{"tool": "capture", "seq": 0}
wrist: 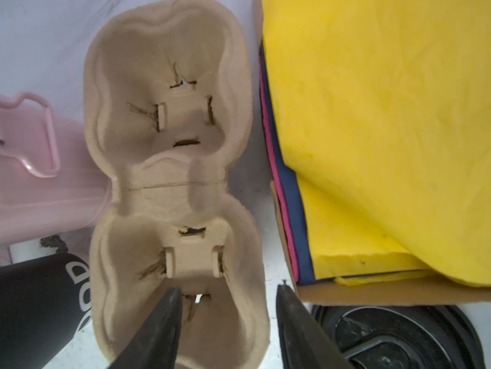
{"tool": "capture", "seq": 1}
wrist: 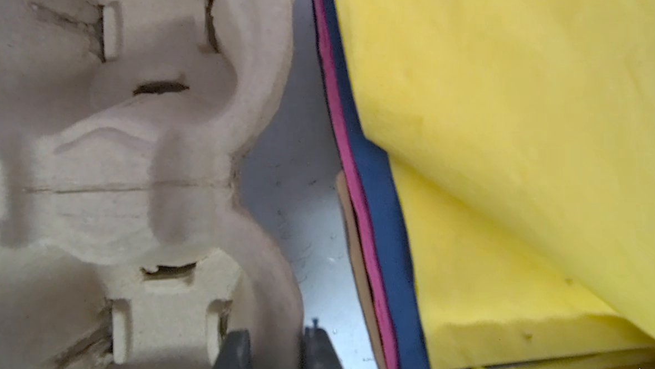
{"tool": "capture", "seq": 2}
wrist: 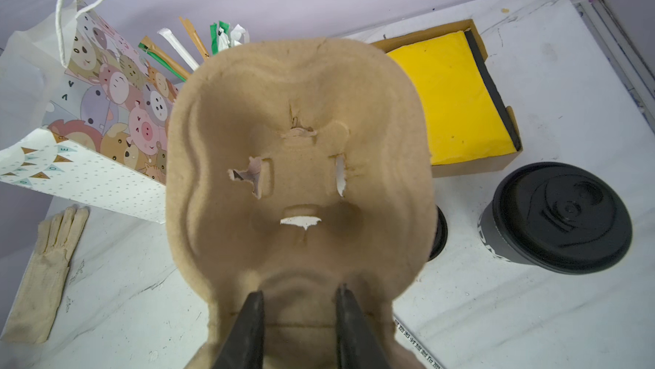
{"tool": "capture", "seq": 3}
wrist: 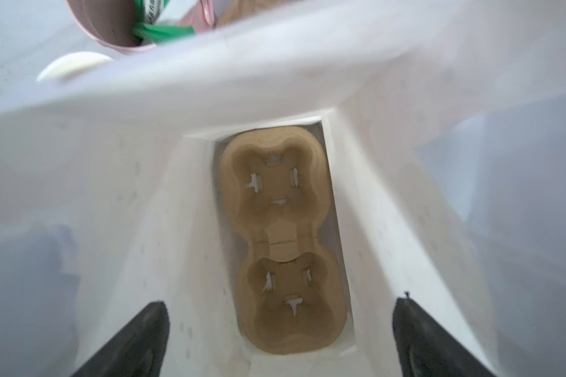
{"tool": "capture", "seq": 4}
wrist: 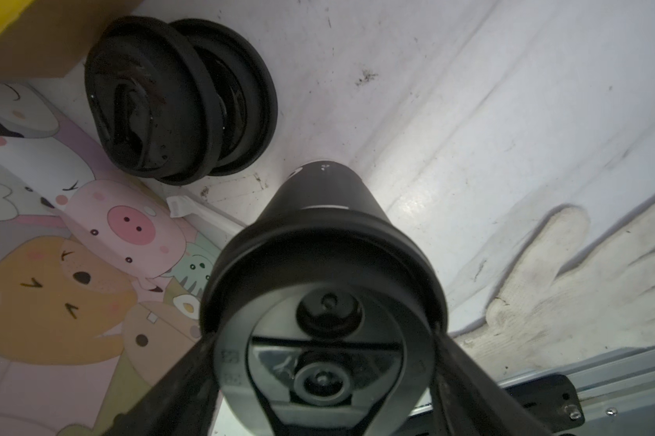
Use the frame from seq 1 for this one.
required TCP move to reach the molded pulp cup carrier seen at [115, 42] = Left: 5.9 cm; up: 5.2 cm; forward: 8.3 cm.
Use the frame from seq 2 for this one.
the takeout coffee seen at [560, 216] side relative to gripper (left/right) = Right.
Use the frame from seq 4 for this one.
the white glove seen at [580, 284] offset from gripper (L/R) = Right: 20.6 cm.
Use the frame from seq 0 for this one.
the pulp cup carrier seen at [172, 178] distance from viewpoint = 11.8 cm.
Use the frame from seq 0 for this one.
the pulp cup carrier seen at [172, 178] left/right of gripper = Left.
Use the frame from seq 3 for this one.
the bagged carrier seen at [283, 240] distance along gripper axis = 14.2 cm.
